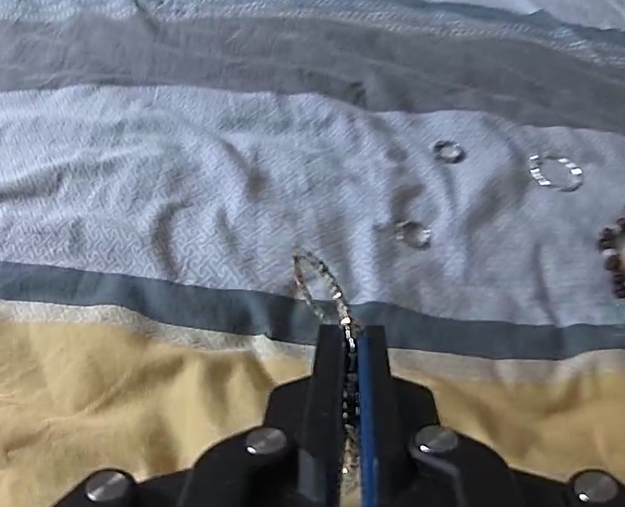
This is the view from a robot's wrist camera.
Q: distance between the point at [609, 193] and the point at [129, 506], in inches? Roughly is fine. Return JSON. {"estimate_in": 14}
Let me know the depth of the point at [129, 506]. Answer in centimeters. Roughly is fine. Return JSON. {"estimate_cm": 7}
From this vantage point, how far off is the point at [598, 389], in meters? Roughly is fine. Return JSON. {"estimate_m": 0.24}
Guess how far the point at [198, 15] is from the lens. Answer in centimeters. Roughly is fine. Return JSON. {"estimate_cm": 47}
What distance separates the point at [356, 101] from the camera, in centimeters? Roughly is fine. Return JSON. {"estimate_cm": 38}
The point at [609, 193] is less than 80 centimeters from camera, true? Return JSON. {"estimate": true}
